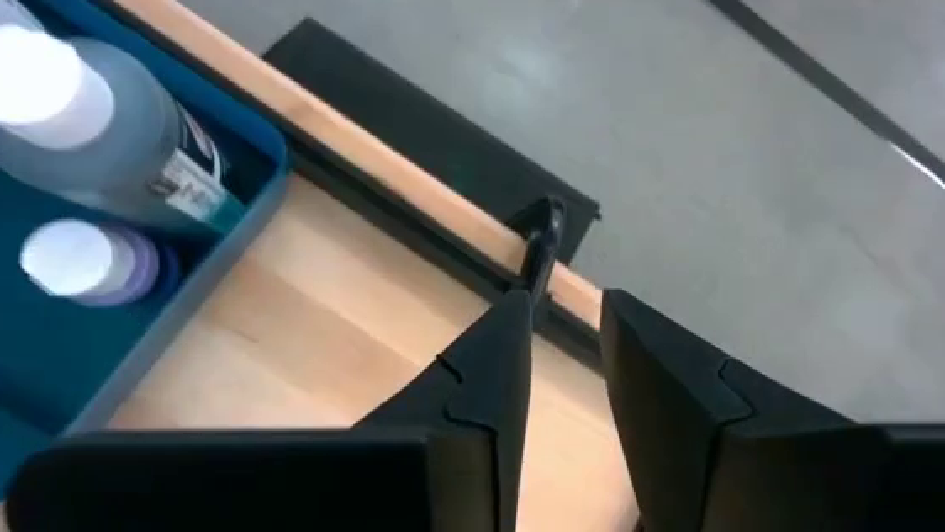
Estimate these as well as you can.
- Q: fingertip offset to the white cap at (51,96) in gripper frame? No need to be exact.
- Left by 14 cm; up by 4 cm; forward by 5 cm
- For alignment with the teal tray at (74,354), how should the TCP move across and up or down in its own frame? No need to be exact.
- Left by 24 cm; down by 10 cm
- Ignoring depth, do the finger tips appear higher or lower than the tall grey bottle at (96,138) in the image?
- Lower
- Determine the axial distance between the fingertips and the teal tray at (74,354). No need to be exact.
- 14 cm
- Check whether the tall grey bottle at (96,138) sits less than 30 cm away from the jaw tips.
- Yes
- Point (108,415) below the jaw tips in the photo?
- Yes
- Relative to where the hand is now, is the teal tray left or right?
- Left
